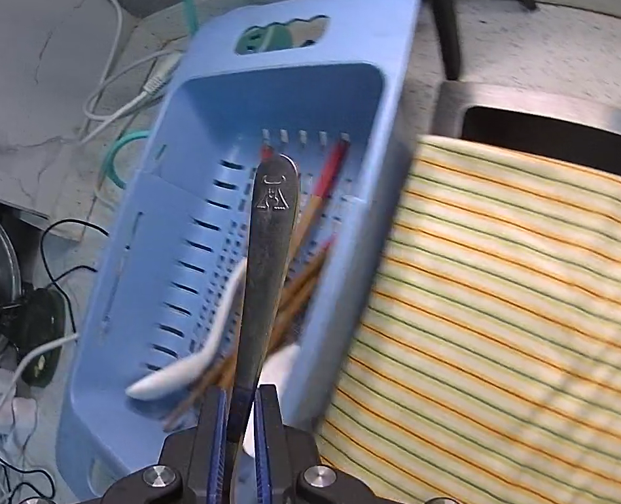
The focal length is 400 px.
Q: nearer the camera? the point at <198, 140> or the point at <137, 92>
(1) the point at <137, 92> (2) the point at <198, 140>
A: (2) the point at <198, 140>
Q: Quick one: the point at <56, 181> nearer the lens than the point at <546, 63>?
(1) Yes (2) No
A: (2) No
Q: Depth of the point at <466, 392> from the viewer?
(1) 95mm (2) 171mm
A: (2) 171mm
Q: The point at <461, 67> is how far from the camera?
(1) 137mm (2) 248mm (3) 448mm
A: (2) 248mm
Q: Measure the straight-line distance from the point at <546, 63> to the point at <137, 92>.
(1) 984mm (2) 452mm (3) 1452mm (4) 667mm
A: (2) 452mm
Q: How far does the point at <156, 236> lie from the point of view of this shot?
(1) 281mm (2) 181mm
A: (1) 281mm
